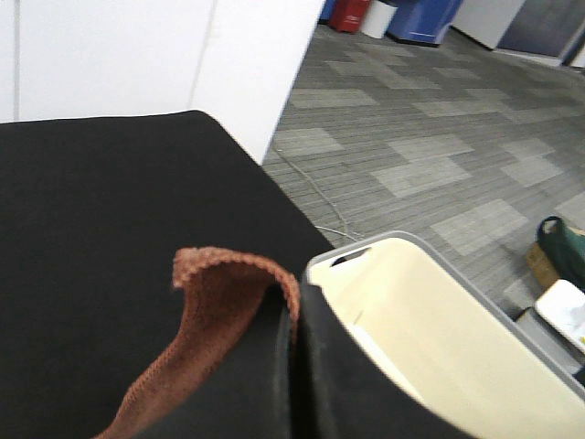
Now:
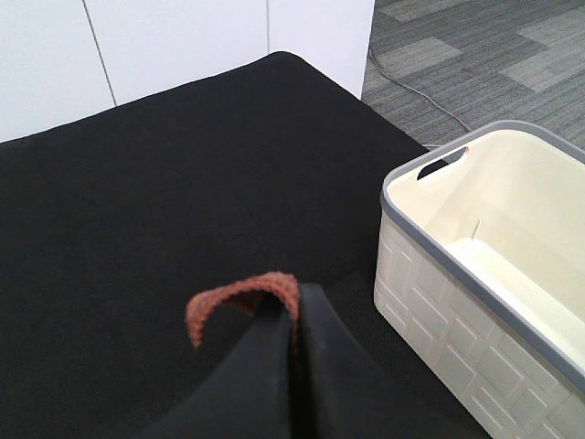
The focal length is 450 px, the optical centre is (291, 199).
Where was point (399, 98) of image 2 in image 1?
[286, 174]
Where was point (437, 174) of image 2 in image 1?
[343, 265]
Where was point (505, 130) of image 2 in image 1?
[399, 239]
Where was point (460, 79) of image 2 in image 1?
[339, 171]
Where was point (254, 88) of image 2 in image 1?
[172, 140]
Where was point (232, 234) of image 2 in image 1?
[132, 286]
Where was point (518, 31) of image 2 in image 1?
[388, 143]
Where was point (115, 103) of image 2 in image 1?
[17, 118]
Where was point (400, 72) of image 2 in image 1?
[290, 152]
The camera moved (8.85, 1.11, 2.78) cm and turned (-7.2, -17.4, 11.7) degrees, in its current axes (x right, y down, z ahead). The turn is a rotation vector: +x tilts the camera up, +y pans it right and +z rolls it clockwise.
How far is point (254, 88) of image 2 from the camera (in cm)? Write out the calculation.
Match in image 1: (172, 140)
Lens distortion: small
Without the rotation = (172, 140) rotated by (7.2, 17.4, -11.7) degrees = (295, 96)
Shift in x = 295 - 254 = 41 px
Pixels from centre = 295 - 291 = 4 px
Depth = (focal length · move right - pixels from centre · move ahead) / shift = (450 · 8.85 - 4 · 2.78) / 41 = (3982.5 - 11.12) / 41 = 3971.38 / 41 = 96.9 cm
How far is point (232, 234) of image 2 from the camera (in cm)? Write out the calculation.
Match in image 1: (132, 286)
Lens distortion: small
Without the rotation = (132, 286) rotated by (7.2, 17.4, -11.7) degrees = (289, 240)
Shift in x = 289 - 232 = 57 px
Pixels from centre = 289 - 291 = -2 px
Depth = (focal length · move right - pixels from centre · move ahead) / shift = (450 · 8.85 - (-2) · 2.78) / 57 = (3982.5 - (-5.56)) / 57 = 3988.06 / 57 = 70.0 cm
